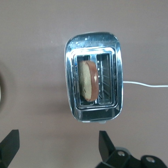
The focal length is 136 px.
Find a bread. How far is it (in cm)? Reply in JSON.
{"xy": [87, 80], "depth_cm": 33.6}
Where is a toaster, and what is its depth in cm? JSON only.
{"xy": [93, 42], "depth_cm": 35.2}
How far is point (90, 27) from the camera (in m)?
0.52
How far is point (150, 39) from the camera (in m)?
0.52
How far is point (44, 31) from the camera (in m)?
0.53
